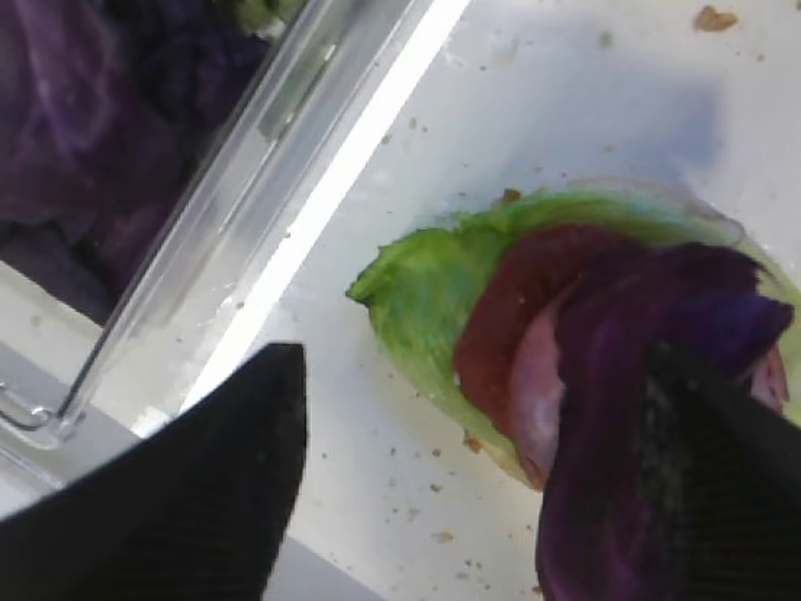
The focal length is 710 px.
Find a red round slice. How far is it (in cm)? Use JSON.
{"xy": [546, 259], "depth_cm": 17.5}
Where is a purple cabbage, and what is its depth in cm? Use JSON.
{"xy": [604, 553], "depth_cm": 14.3}
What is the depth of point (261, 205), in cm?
20.7
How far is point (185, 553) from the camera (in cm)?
7.3
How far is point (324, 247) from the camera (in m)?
0.208
